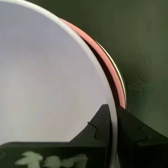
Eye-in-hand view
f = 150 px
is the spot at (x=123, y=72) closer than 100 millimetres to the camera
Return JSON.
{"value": false}
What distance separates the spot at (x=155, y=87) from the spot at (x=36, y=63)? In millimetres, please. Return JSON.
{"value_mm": 175}
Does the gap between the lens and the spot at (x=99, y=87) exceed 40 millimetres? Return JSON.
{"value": true}
